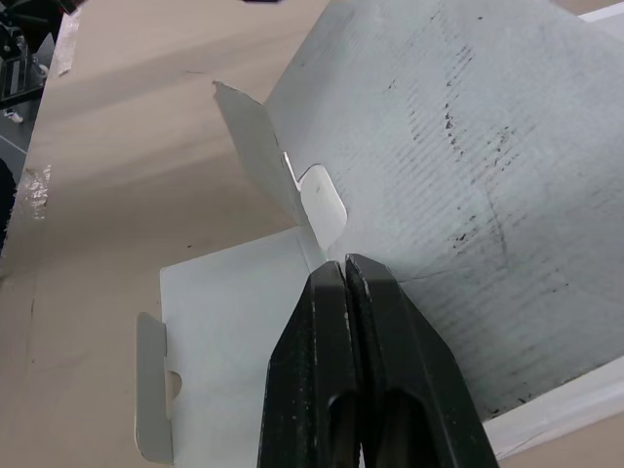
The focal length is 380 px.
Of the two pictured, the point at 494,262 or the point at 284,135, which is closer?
the point at 494,262

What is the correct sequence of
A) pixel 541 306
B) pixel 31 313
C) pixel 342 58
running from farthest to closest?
1. pixel 31 313
2. pixel 342 58
3. pixel 541 306

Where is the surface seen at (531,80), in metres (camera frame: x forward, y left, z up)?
(0.083, -0.048, 0.035)

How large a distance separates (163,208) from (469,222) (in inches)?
8.73

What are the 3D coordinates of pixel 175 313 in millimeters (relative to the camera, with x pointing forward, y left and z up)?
(205, 76, -42)

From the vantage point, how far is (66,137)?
32.8 cm

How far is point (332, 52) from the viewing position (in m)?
0.14

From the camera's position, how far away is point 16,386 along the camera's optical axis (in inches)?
7.64

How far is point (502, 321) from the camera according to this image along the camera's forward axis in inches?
3.02

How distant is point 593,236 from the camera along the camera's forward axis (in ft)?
0.23

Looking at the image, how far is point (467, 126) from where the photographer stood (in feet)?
0.30

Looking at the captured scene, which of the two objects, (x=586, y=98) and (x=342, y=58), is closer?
(x=586, y=98)

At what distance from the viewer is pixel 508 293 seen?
0.08 meters

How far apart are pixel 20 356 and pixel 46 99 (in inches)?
11.08

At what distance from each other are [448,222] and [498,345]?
0.03 meters

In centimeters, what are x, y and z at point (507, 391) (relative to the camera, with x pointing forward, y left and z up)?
(7.2, -3.7, -3.0)

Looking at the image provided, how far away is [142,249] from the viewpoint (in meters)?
0.24

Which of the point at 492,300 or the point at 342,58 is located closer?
the point at 492,300

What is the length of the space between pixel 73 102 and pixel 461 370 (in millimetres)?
418

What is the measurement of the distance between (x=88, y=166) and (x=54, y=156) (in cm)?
4.2

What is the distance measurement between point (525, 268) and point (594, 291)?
12mm

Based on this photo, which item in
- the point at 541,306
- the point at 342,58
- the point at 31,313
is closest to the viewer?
the point at 541,306

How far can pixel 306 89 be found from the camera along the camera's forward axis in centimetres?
14.5
